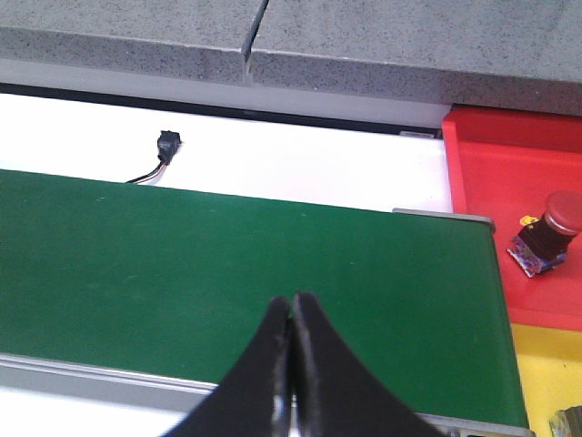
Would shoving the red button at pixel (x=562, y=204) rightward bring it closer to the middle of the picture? no
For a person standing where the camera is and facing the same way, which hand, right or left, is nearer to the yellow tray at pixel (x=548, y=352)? right
